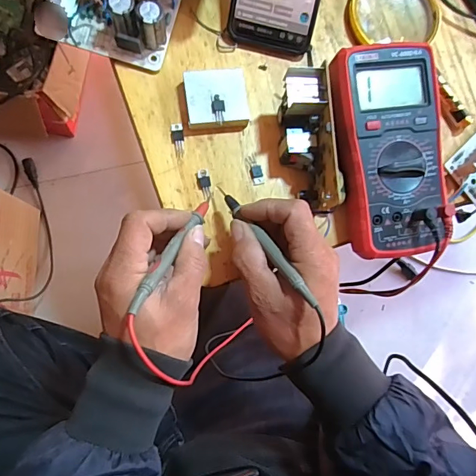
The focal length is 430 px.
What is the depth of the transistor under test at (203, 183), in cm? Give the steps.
Opposite edges: (201, 169), (207, 198)
True size ≈ 2.6 cm
Size in pixels = √((207 - 201)² + (198 - 169)²) = 30 px
Depth = focal length × true size / size in pixels = 430 × 2.6 / 30 = 37.3 cm
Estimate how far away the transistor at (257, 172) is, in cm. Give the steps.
Opposite edges: (253, 155), (259, 185)
True size ≈ 2.8 cm
Size in pixels = √((259 - 253)² + (185 - 155)²) = 31 px
Depth = focal length × true size / size in pixels = 430 × 2.8 / 31 = 38.8 cm
